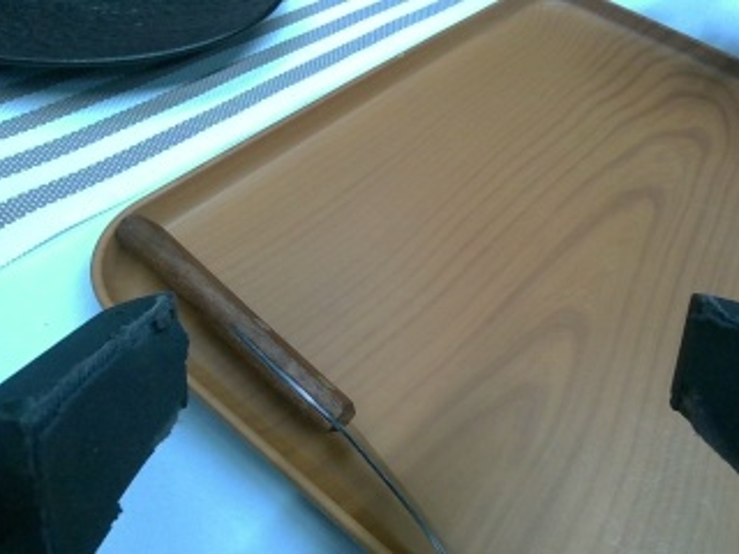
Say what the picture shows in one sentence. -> The picture shows a wooden-handled utensil lying in a brown wood-grain tray, with a striped cloth and part of a black dish nearby, seen between two dark gripper fingers.
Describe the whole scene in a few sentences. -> A brown tray with a wood-grain pattern fills most of the view, and a utensil with a dark wooden handle and a thin metal part lies along its edge. A striped white and grey cloth and part of a black dish are at the upper left. Dark gripper fingers come in from the left and right sides.
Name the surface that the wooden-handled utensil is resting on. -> A brown wood-grain tray
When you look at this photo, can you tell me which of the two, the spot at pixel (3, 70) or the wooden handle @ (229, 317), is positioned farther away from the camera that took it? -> The spot at pixel (3, 70) is the farther one.
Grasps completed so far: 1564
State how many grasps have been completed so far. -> 1564 grasps
